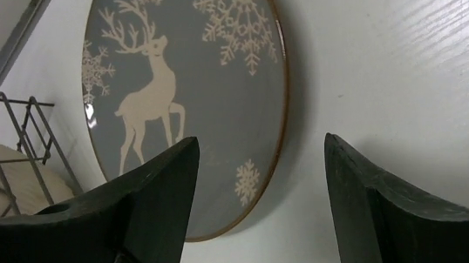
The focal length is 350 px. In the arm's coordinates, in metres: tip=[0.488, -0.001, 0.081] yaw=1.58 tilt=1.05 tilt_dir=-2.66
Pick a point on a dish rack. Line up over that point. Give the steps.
Dish rack: at (34, 116)
Spot straight below the gripper: (321, 134)
Offset right in the image ≈ -0.428 m
Offset up in the image ≈ 0.003 m
Image right, in the arm's axes = (cos(yaw), sin(yaw)) = (cos(1.58), sin(1.58)) = (-0.009, 1.000)
Image up, in the arm's axes = (-sin(yaw), cos(yaw)) = (-1.000, -0.009)
Move = offset right · image right + offset up · image up = -0.428 · (-0.009, 1.000) + 0.003 · (-1.000, -0.009) = (0.001, -0.428) m
New position = tip + move = (0.488, -0.001) + (0.001, -0.428) = (0.489, -0.429) m
Length of the move = √(0.001² + (-0.428)²) = 0.428 m
Lined up already (within 0.02 m)? 0.428 ≥ 0.02, so no
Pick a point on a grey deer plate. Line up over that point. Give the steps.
Grey deer plate: at (183, 53)
Spot straight below the gripper: (321, 134)
Offset right in the image ≈ -0.104 m
Offset up in the image ≈ 0.053 m
Image right, in the arm's axes = (cos(yaw), sin(yaw)) = (cos(1.58), sin(1.58)) = (-0.009, 1.000)
Image up, in the arm's axes = (-sin(yaw), cos(yaw)) = (-1.000, -0.009)
Move = offset right · image right + offset up · image up = -0.104 · (-0.009, 1.000) + 0.053 · (-1.000, -0.009) = (-0.052, -0.104) m
New position = tip + move = (0.488, -0.001) + (-0.052, -0.104) = (0.436, -0.105) m
Length of the move = √((-0.052)² + (-0.104)²) = 0.116 m
Lined up already (within 0.02 m)? 0.116 ≥ 0.02, so no
